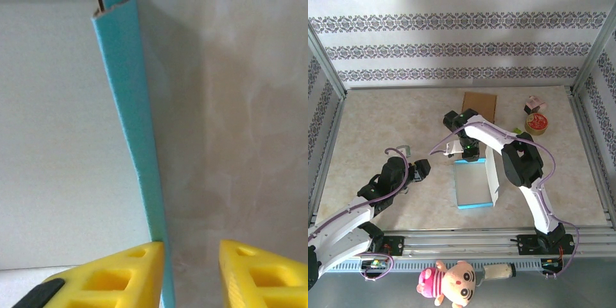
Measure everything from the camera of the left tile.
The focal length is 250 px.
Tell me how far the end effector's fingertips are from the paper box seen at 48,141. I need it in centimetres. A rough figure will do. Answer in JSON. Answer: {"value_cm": 7}
